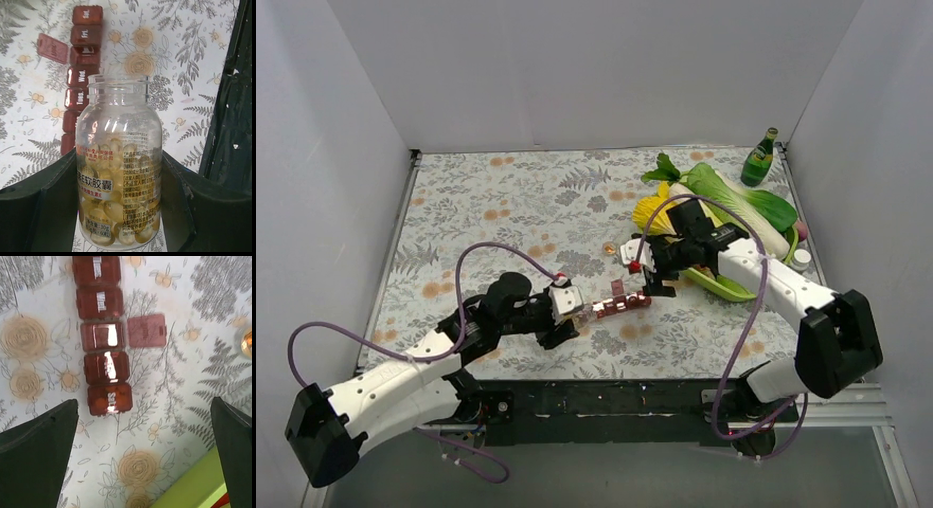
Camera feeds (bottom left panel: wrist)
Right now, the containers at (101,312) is 104 mm from the gripper tips.
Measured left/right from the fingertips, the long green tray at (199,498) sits 44 mm right.
